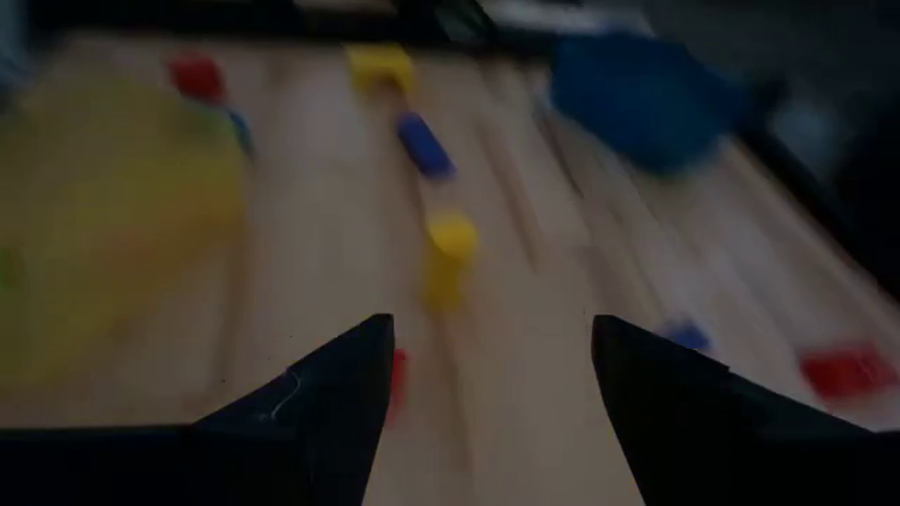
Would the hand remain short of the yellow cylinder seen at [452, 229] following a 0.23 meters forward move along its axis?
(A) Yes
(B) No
B
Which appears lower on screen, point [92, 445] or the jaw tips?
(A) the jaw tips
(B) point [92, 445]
B
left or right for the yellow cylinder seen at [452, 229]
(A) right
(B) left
B
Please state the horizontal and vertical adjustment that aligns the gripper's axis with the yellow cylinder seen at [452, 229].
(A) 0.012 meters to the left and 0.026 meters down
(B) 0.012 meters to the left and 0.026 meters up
A
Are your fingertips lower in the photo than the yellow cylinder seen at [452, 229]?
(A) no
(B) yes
B
